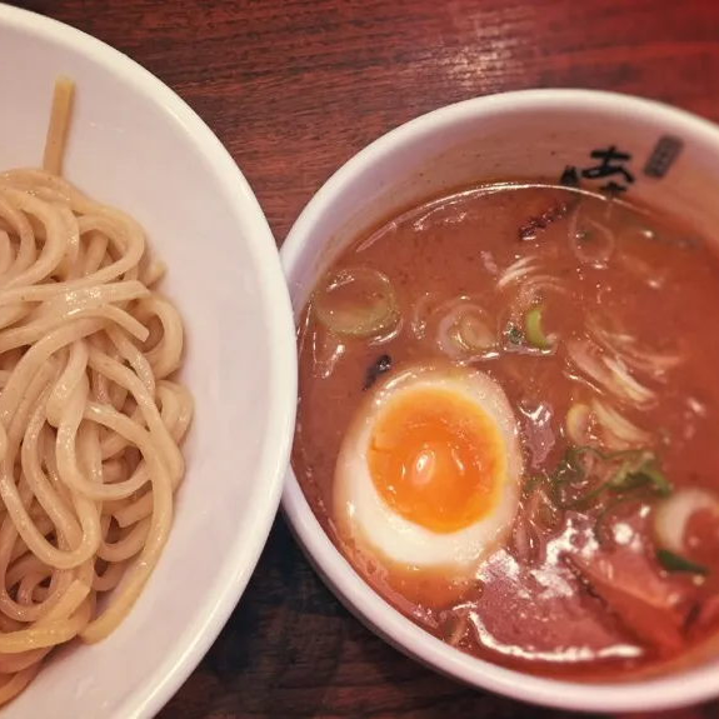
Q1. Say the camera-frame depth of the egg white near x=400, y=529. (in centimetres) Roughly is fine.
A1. 22 centimetres.

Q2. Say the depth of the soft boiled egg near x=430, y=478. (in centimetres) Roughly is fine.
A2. 23 centimetres.

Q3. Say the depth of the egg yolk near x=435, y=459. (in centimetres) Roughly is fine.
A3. 23 centimetres.

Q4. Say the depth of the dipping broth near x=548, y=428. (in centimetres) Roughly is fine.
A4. 22 centimetres.

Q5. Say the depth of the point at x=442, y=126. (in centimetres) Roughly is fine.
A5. 21 centimetres.

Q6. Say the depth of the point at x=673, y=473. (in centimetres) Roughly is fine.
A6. 22 centimetres.

